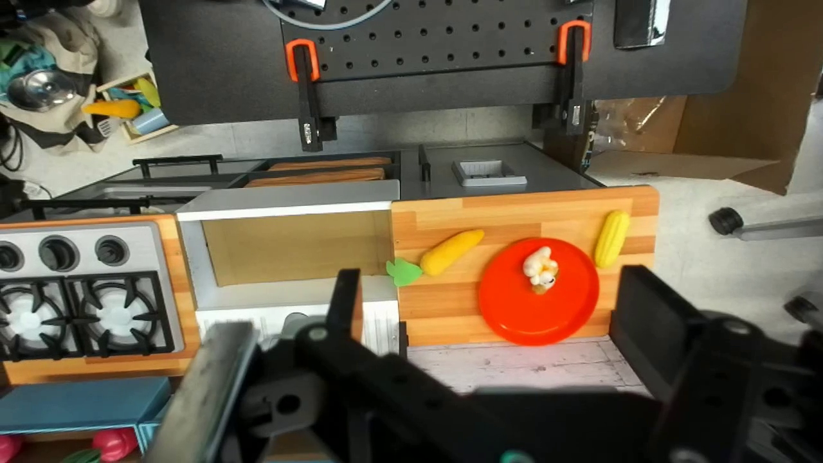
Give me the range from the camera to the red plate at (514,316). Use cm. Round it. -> I'd say 75 cm.
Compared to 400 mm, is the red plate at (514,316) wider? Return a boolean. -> false
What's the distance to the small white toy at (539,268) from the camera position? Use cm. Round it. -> I'd say 68 cm.
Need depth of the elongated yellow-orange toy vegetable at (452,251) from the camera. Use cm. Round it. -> Depth: 71 cm.
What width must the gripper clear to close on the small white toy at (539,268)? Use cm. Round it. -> Probably around 5 cm.
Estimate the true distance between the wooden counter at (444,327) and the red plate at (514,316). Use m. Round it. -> Straight line: 0.11 m.
